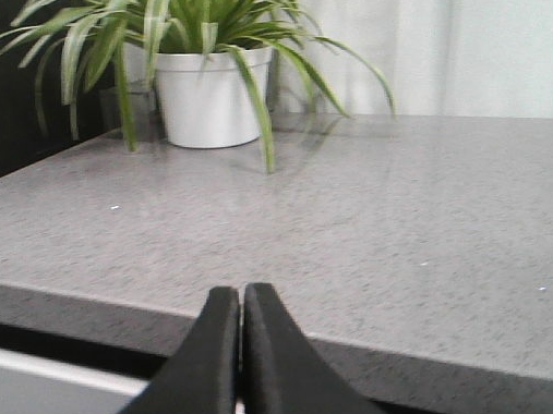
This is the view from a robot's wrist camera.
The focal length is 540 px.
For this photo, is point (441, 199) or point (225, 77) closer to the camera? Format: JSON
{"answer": "point (441, 199)"}

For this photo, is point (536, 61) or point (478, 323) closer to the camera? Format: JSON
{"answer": "point (478, 323)"}

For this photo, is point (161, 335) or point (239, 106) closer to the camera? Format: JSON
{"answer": "point (161, 335)"}

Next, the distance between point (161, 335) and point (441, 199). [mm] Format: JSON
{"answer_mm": 305}

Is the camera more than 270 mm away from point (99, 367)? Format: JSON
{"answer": true}

